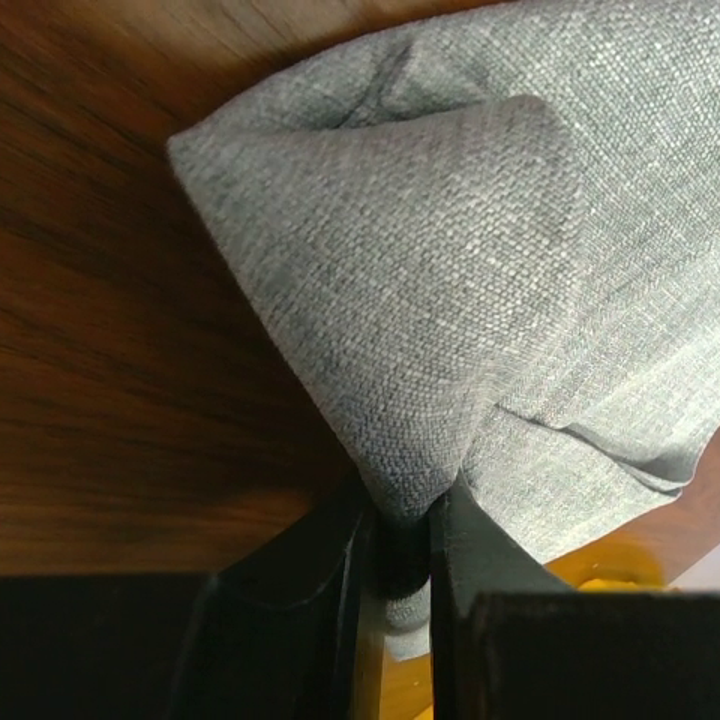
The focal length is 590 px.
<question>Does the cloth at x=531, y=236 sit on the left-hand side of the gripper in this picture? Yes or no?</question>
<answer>no</answer>
